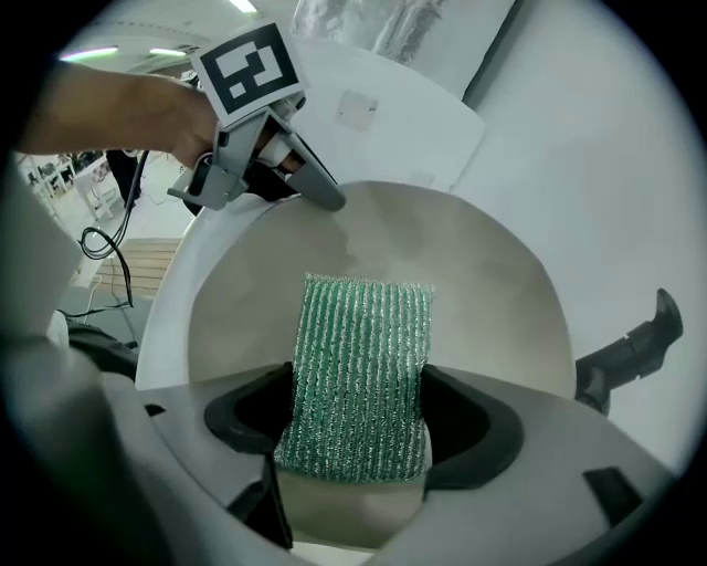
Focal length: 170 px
the surface at (348, 406) z distance from camera (mm) ... 69
can see the scrubber ... Yes.
